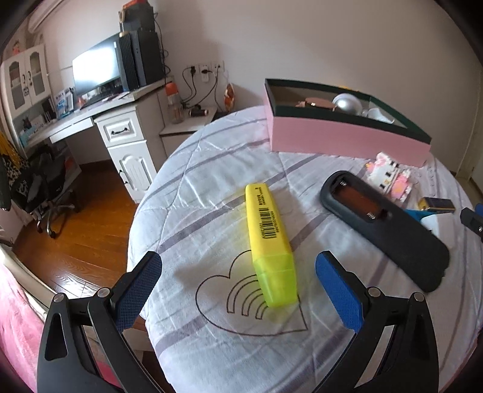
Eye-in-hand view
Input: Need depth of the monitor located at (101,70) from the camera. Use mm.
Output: 807 mm
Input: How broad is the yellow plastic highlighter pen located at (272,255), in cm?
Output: 2.4 cm
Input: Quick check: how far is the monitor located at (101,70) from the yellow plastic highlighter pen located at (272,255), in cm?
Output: 152.7 cm
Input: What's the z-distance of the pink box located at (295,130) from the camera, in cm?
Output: 20.0 cm
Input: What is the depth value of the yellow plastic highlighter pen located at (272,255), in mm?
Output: 106 mm
